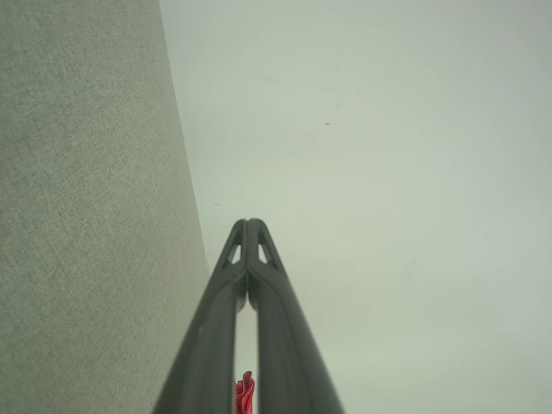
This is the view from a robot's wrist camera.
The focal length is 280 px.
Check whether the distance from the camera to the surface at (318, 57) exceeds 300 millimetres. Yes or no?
Yes
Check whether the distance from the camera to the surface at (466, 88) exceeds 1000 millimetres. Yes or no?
No
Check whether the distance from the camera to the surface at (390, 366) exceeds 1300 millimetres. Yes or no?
No
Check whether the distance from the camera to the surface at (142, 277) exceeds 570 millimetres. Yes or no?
No
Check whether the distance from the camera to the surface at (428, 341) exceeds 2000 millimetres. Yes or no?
No
